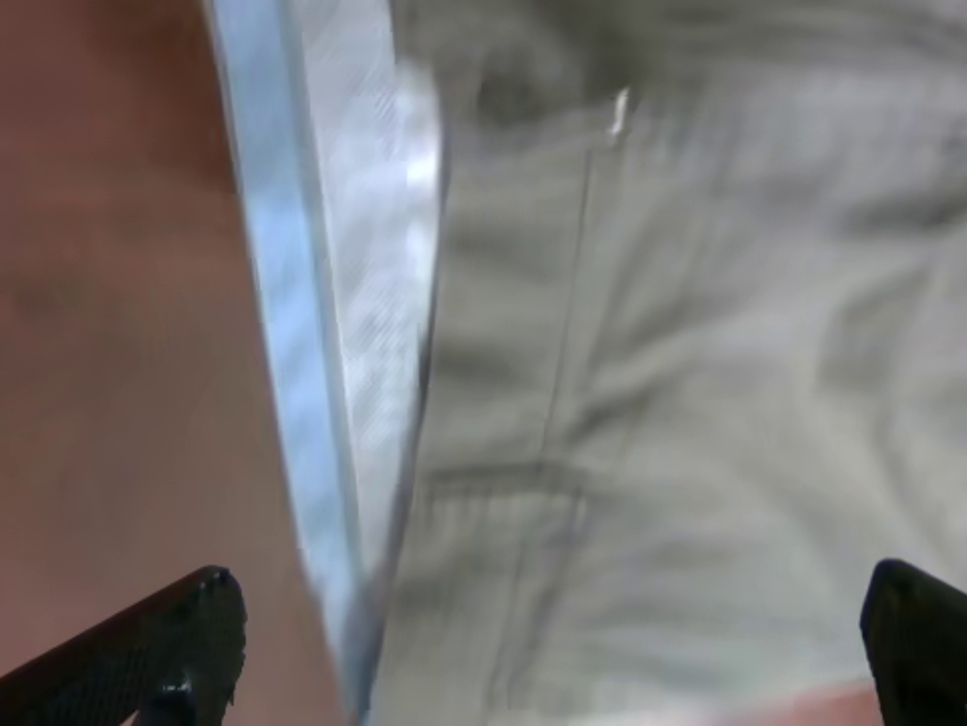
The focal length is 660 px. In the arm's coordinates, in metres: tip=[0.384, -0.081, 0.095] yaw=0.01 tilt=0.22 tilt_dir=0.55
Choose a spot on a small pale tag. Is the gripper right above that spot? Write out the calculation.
Small pale tag: pixel (621, 111)
Spot straight below the gripper: (470, 359)
Gap right in the picture ≈ 0.041 m
Gap up in the picture ≈ 0.069 m
Picture right, in the arm's axes = (cos(yaw), sin(yaw)) = (cos(0.01), sin(0.01)) = (1.000, 0.010)
Picture up, in the arm's axes = (-sin(yaw), cos(yaw)) = (-0.010, 1.000)
Move = gap right · picture right + gap up · picture up = 0.041 · (1.000, 0.010) + 0.069 · (-0.010, 1.000) = (0.040, 0.069) m
New position = tip + move = (0.384, -0.081) + (0.040, 0.069) = (0.424, -0.012) m
Length of the move = √(0.040² + 0.069²) = 0.080 m
Lined up (within 0.02 m)? 0.080 ≥ 0.02, so no
